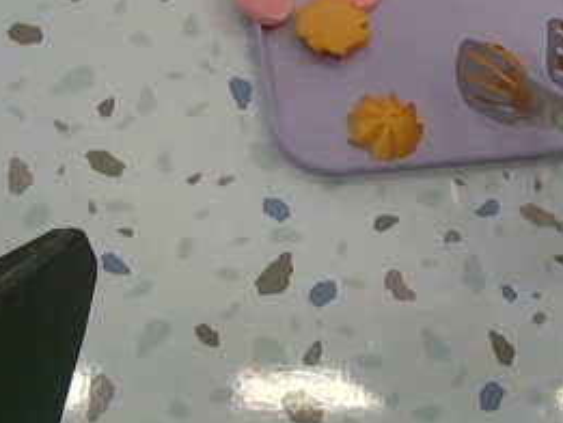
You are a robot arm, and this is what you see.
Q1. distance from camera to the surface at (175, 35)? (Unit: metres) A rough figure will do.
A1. 0.49 m.

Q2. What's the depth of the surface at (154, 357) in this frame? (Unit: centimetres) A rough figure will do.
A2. 42 cm.

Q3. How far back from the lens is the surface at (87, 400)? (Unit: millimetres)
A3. 407 mm.

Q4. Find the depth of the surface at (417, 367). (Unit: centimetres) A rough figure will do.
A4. 43 cm.

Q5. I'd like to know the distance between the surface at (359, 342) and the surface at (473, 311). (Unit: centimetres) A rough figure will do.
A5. 6 cm.

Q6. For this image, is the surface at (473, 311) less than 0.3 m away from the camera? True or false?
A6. False.

